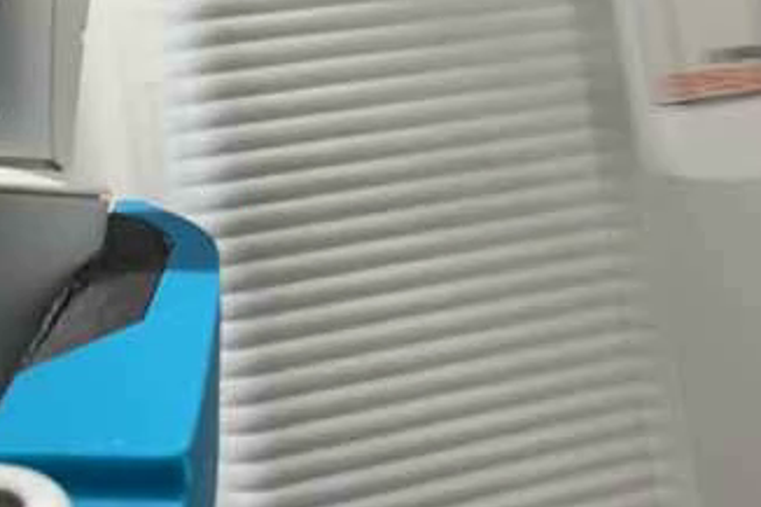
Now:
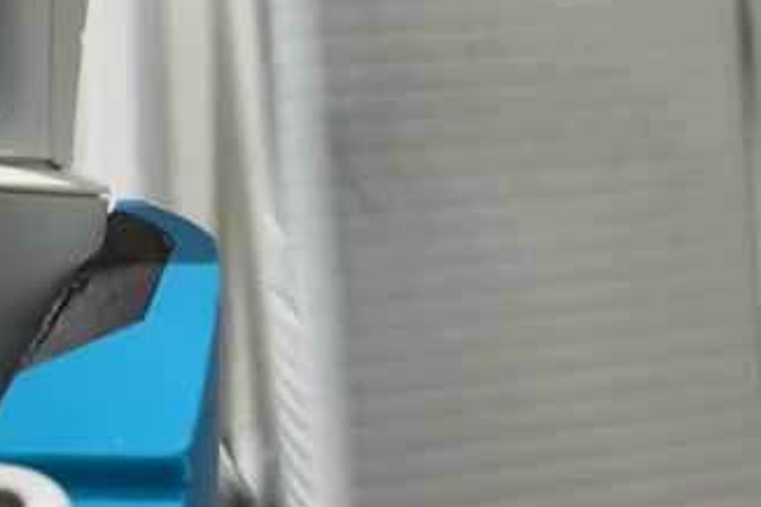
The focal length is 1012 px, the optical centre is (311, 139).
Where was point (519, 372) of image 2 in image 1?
[424, 402]
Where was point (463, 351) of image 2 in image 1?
[373, 385]
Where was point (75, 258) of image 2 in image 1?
on the gripper
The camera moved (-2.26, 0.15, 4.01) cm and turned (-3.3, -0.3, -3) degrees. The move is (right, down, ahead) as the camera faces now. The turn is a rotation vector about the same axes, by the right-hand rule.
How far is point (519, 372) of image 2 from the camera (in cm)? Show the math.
Match in image 1: (424, 402)
Lens distortion: small
With the camera's turn undone = (424, 402) rotated by (3.3, 0.3, 3) degrees = (416, 346)
Shift in x = 416 - 519 = -103 px
Pixels from centre = 416 - 311 = 105 px
Depth = (focal length · move right - pixels from centre · move ahead) / shift = (1012 · (-2.26) - 105 · 4.01) / (-103) = (-2287.12 - 421.05) / (-103) = -2708.17 / (-103) = 26.3 cm
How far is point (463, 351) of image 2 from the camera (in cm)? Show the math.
Match in image 1: (373, 385)
Lens distortion: small
With the camera's turn undone = (373, 385) rotated by (3.3, 0.3, 3) degrees = (366, 327)
Shift in x = 366 - 463 = -97 px
Pixels from centre = 366 - 311 = 55 px
Depth = (focal length · move right - pixels from centre · move ahead) / shift = (1012 · (-2.26) - 55 · 4.01) / (-97) = (-2287.12 - 220.55) / (-97) = -2507.67 / (-97) = 25.9 cm
